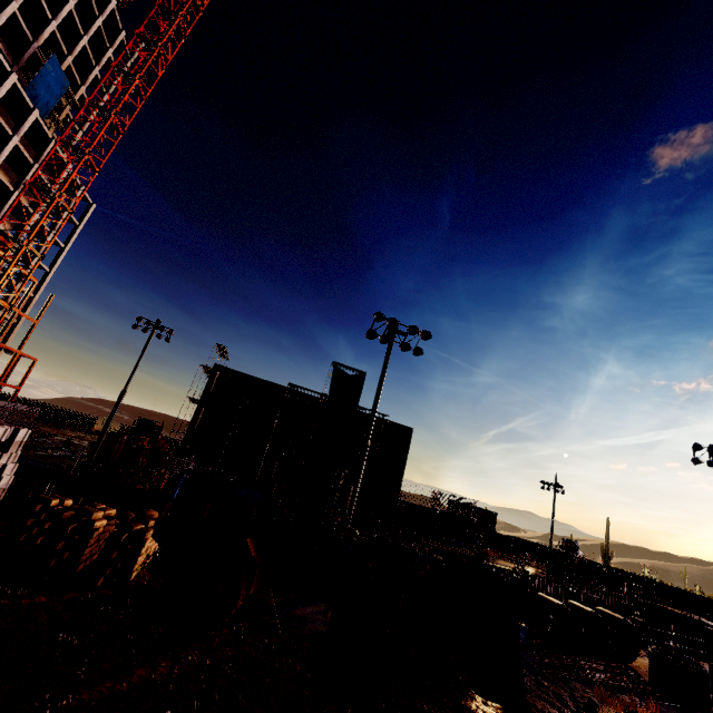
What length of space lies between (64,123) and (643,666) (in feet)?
260

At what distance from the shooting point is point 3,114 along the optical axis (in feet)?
129

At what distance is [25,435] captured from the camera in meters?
11.3

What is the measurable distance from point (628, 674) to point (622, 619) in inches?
88.3

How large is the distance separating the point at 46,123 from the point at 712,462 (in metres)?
74.3

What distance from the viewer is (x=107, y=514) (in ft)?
36.6

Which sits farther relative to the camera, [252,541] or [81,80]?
[81,80]

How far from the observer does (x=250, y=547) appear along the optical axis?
880 cm

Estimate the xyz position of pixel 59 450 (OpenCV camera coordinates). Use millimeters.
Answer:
(-25180, 7984, 30234)

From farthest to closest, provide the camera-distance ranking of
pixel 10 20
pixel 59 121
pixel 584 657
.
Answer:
pixel 59 121 > pixel 10 20 > pixel 584 657

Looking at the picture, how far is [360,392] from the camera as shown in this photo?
4044 centimetres

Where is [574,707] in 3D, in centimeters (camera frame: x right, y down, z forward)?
(612, 987, 1002)

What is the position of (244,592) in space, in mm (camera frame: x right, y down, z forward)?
(-2748, 5783, 8750)

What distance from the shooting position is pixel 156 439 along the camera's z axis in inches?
1361

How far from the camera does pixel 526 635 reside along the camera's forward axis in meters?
14.2

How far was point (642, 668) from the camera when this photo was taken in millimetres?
15266

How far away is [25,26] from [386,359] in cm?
5626

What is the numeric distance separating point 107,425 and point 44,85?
43.6 meters

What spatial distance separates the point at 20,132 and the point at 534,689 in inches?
2316

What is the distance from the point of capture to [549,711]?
905 cm

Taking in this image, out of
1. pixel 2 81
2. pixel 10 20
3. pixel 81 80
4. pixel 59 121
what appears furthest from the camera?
pixel 81 80

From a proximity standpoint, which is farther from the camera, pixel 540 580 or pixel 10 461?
pixel 540 580
